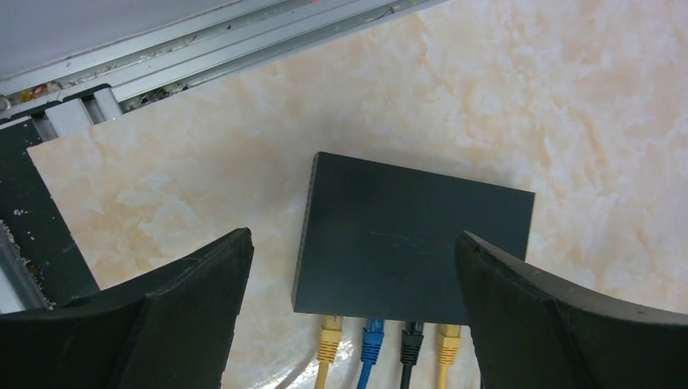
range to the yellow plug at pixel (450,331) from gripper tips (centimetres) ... 14.3
